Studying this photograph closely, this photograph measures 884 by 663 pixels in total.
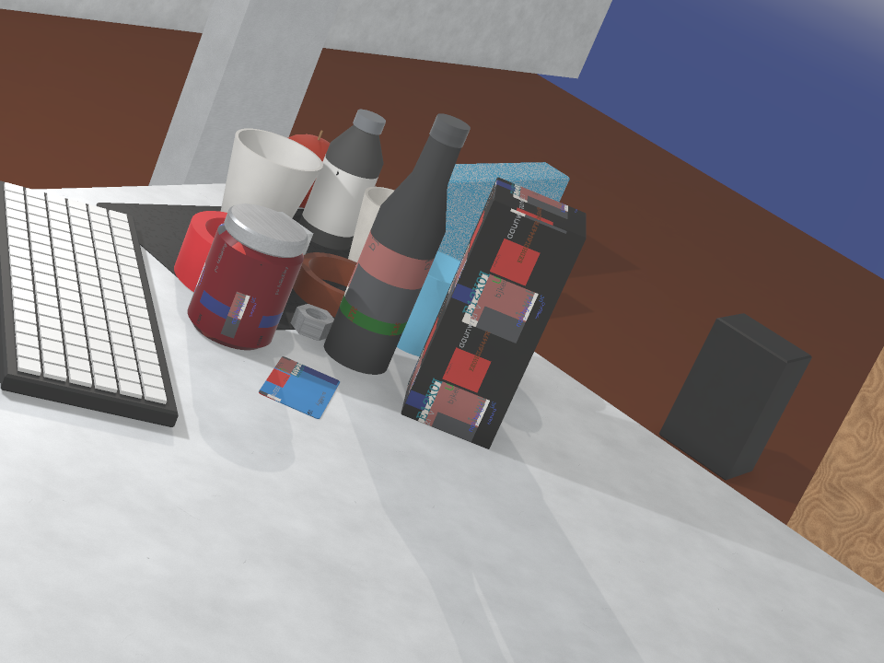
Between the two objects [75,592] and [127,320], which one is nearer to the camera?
[75,592]

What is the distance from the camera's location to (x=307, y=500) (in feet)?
4.253

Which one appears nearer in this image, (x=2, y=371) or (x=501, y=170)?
(x=2, y=371)

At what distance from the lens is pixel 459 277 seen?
4.734 ft

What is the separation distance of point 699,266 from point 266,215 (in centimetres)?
393.6

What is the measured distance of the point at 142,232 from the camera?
1.622m

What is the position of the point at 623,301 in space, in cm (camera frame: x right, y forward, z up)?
(48.7, 473.9, 8.0)

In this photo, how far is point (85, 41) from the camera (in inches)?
194.17

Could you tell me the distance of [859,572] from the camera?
3384 millimetres

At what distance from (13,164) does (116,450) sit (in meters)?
2.821

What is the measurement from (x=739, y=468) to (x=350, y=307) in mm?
2543

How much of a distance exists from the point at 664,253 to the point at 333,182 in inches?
142.55

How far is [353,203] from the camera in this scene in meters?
1.756

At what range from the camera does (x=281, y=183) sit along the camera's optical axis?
167.8cm

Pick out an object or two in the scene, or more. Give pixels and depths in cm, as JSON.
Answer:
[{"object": "bottle", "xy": [344, 182], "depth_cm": 174.4}, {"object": "jar", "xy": [248, 277], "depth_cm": 144.4}]

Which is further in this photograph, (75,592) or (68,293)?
(68,293)

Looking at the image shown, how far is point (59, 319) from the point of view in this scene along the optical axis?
1368mm

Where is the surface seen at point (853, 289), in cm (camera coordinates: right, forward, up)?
(133.7, 575.0, 13.6)
